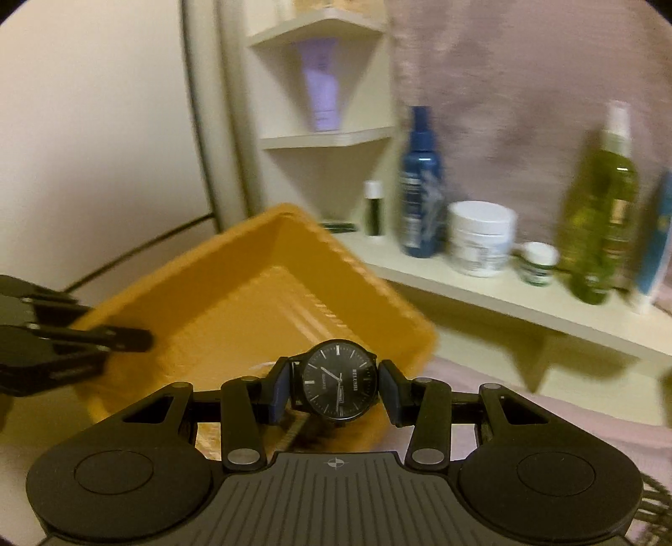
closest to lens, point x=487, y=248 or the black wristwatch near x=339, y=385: the black wristwatch near x=339, y=385
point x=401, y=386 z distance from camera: 100 mm
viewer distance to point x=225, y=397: 81 mm
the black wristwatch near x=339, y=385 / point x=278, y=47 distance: 347 mm
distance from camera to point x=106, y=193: 356 mm
